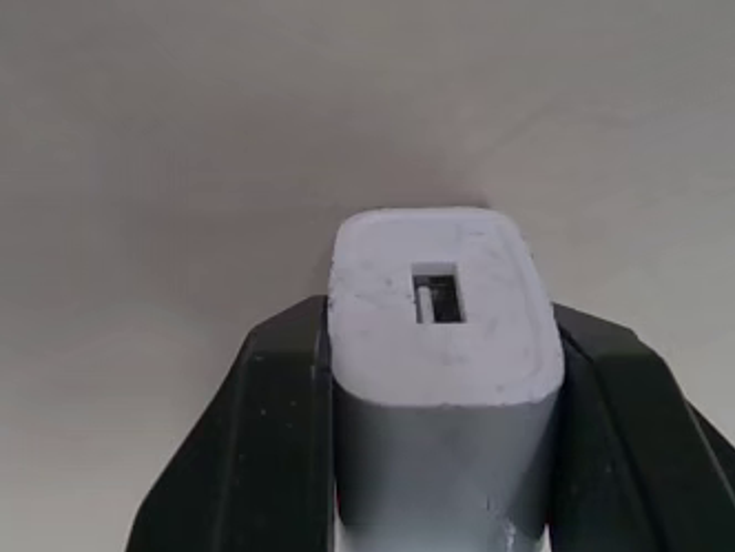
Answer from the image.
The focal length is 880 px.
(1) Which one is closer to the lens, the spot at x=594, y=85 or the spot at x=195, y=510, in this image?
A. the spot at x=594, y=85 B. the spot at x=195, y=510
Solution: B
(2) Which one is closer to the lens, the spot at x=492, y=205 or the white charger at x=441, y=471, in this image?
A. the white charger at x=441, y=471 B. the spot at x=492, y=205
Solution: A
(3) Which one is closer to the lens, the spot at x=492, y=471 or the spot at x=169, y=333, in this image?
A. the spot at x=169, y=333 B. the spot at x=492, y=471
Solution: B
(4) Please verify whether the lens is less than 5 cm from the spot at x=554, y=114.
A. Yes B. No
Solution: B
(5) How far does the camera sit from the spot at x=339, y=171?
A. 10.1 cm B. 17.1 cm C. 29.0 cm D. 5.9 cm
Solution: A
